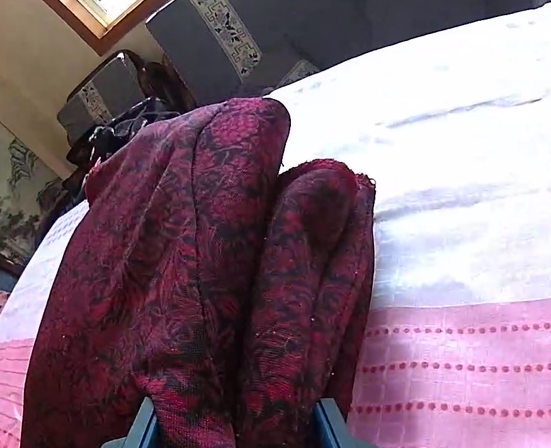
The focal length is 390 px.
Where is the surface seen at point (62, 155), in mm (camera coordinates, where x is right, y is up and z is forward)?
(-1203, 453, 1987)

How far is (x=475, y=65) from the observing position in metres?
0.320

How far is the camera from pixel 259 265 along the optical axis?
0.147 metres

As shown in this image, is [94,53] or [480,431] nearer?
[480,431]

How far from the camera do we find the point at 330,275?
0.157m

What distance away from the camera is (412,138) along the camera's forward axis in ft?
0.948

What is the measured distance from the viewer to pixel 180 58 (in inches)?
52.59

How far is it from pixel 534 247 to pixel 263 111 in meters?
0.155

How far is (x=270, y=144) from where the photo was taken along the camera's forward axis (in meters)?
0.167

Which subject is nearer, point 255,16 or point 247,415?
point 247,415

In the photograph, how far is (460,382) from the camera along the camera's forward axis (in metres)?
0.147

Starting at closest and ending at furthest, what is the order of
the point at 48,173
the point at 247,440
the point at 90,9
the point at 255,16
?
the point at 247,440 < the point at 255,16 < the point at 90,9 < the point at 48,173

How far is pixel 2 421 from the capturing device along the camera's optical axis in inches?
12.94

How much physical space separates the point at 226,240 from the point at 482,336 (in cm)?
12.5

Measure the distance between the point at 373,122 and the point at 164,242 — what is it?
24.6 centimetres

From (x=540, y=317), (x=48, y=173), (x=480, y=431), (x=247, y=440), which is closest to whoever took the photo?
(x=247, y=440)

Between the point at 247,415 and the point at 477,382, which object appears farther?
the point at 477,382

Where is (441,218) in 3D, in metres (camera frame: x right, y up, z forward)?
(0.100, 0.007, 0.221)

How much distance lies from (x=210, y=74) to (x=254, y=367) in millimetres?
1387

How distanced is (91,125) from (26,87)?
1.981 feet

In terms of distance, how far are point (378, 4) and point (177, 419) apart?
3.714ft

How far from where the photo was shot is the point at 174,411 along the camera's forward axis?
10.2 centimetres

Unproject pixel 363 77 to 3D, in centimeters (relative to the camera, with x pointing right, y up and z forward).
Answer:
(10.0, 16.9, 41.2)
